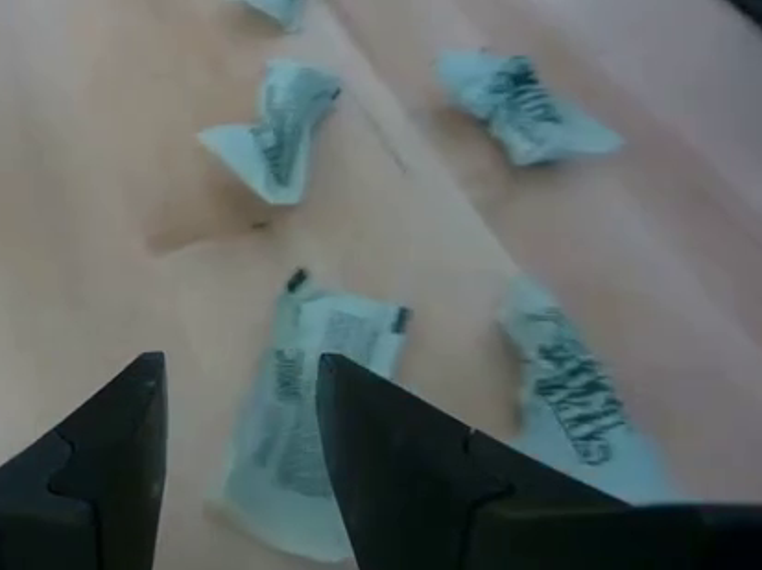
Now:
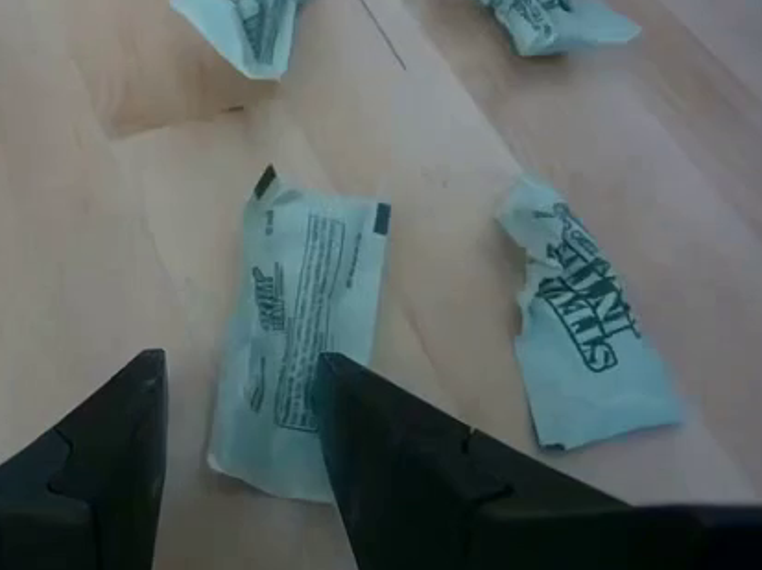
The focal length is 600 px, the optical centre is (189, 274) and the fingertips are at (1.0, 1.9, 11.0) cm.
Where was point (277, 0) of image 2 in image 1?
[294, 129]
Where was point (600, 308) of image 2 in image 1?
[592, 406]
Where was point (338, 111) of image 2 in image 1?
[351, 222]
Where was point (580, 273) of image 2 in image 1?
[573, 373]
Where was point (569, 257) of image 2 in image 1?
[562, 358]
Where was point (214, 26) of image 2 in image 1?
[239, 158]
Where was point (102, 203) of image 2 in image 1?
[145, 312]
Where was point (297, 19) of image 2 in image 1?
[313, 140]
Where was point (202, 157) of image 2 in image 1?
[231, 270]
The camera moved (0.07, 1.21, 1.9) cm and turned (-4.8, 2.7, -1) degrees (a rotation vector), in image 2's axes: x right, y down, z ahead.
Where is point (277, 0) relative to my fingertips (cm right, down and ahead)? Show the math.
In image 1: (294, 129)
Lens distortion: small
With the camera's turn undone = (294, 129) rotated by (4.8, -2.7, 1) degrees = (270, 78)
Shift in y = 78 - 0 = 78 px
Pixels from centre = 78 - 274 = -196 px
Depth = (focal length * move down - pixels from centre * move ahead) / shift = (600 * 1.21 - (-196) * 1.9) / 78 = (726 - (-372.4)) / 78 = 1098.4 / 78 = 14.1 cm
Right of the camera = (x - centre x) * depth / focal length = (277 - 189) * 14.1 / 600 = 2.1 cm
Down from the camera = (y - centre y) * depth / focal length = (0 - 274) * 14.1 / 600 = -6.4 cm
From the fingertips = (right, down, depth) - fingertips = (2.1, -6.4, 14.1) - (1.0, 1.9, 11.0) = (1.1, -8.3, 3.1) cm
Between the fingers? no
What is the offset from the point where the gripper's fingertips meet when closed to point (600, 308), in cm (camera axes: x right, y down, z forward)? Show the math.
In image 1: (592, 406)
Lens distortion: small
With the camera's turn undone = (592, 406) rotated by (4.8, -2.7, 1) degrees = (545, 357)
Shift in x = 545 - 600 = -55 px
Pixels from centre = 545 - 189 = 356 px
Depth = (focal length * move right - pixels from centre * move ahead) / shift = (600 * 0.07 - 356 * 1.9) / (-55) = (42 - 676.4) / (-55) = -634.4 / (-55) = 11.5 cm
Right of the camera = (x - centre x) * depth / focal length = (600 - 189) * 11.5 / 600 = 7.9 cm
Down from the camera = (y - centre y) * depth / focal length = (308 - 274) * 11.5 / 600 = 0.7 cm
From the fingertips = (right, down, depth) - fingertips = (7.9, 0.7, 11.5) - (1.0, 1.9, 11.0) = (6.9, -1.2, 0.5) cm
Between the fingers? no
